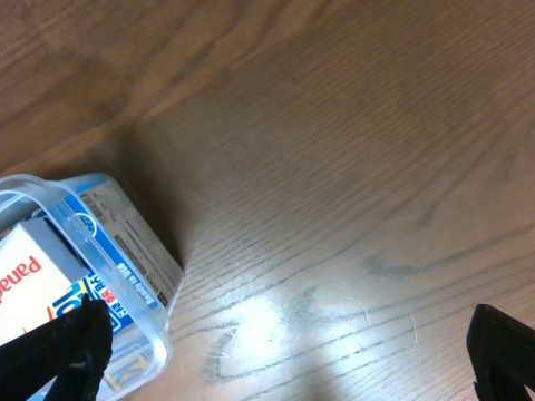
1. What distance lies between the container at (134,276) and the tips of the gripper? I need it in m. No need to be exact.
The gap is 0.15 meters.
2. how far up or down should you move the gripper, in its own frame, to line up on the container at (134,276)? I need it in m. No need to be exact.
You'd move 0.06 meters down.
